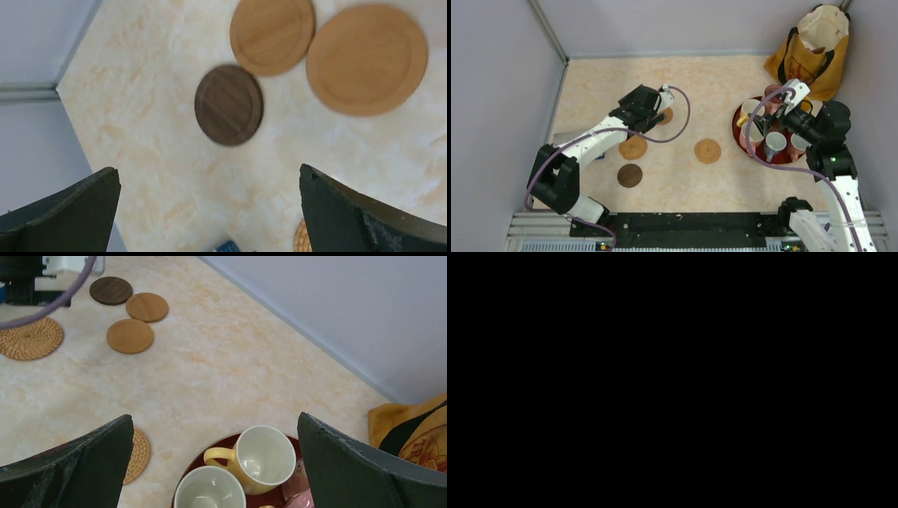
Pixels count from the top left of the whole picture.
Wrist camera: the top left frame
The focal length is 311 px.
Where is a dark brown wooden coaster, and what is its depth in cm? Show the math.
Location: (229, 105)
Edge pixels: (229, 64), (229, 145)
Apparent span = 145 - 64 = 81 px
Actual span ≈ 8.9 cm
Depth = focal length * actual span / apparent span = 311 * 8.9 / 81 = 34.2 cm
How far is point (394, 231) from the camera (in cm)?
7.2
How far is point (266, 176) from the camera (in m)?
0.326
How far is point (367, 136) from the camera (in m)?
0.259
